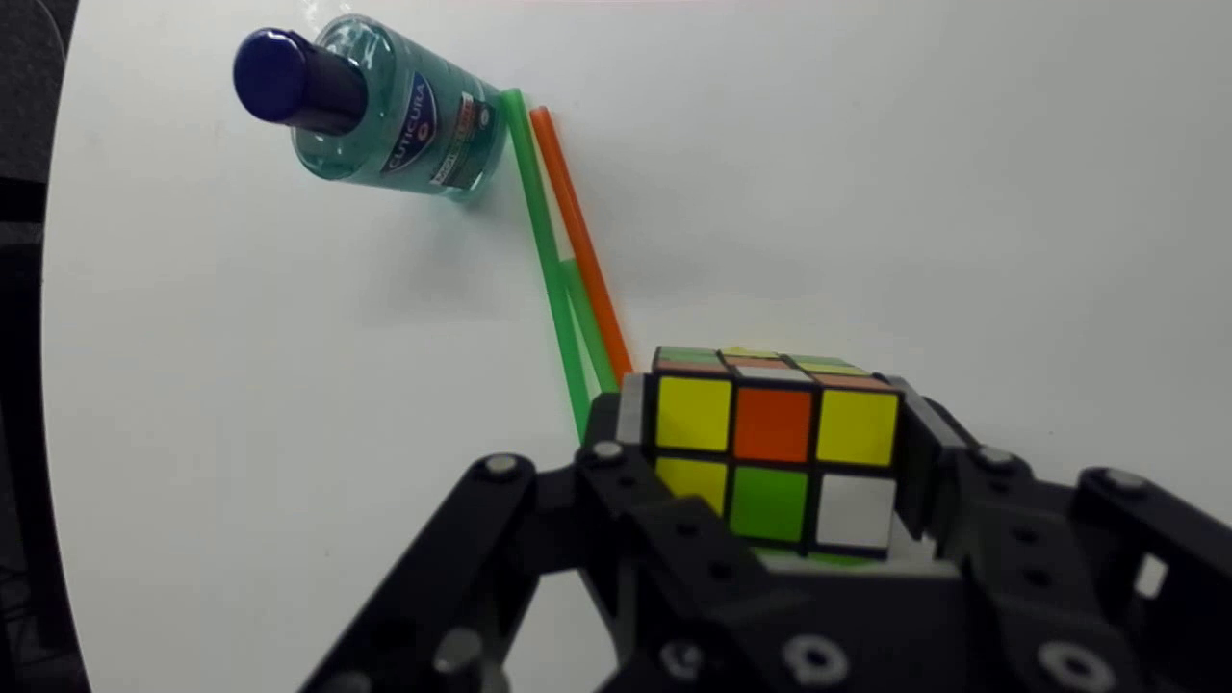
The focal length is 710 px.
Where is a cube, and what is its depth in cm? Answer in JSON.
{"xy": [858, 497], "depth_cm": 15.3}
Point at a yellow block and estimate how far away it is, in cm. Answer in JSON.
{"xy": [858, 412], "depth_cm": 15.2}
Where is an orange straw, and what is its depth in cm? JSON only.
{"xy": [541, 118], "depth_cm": 28.6}
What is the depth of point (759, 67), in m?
0.269
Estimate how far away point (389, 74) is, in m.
0.206
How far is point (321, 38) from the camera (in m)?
0.207
